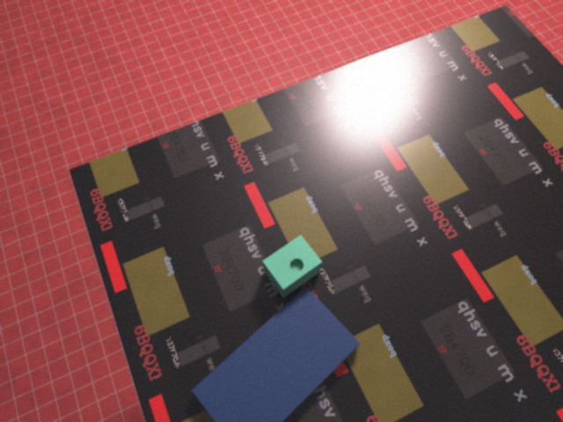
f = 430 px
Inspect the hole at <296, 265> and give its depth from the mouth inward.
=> 1 cm.
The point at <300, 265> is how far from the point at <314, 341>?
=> 10 cm.
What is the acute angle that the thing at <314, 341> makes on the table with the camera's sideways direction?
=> 42 deg.
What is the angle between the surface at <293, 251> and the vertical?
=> 90 deg.
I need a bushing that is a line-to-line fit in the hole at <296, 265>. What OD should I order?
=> 2 cm.
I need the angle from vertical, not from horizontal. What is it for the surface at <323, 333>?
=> 90 deg.
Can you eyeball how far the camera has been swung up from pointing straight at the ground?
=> 24 deg.
